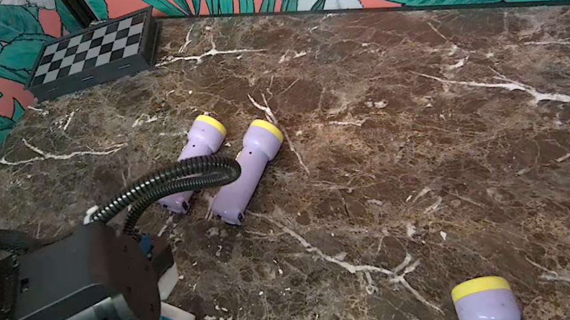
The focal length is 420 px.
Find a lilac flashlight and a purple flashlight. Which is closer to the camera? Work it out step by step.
Lilac flashlight: at (264, 136), depth ≈ 51.1 cm
Purple flashlight: at (485, 302), depth ≈ 33.4 cm
Comparison: 33.4 < 51.1
Answer: purple flashlight
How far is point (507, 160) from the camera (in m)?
0.440
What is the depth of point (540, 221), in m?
0.396
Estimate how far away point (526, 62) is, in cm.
50.4
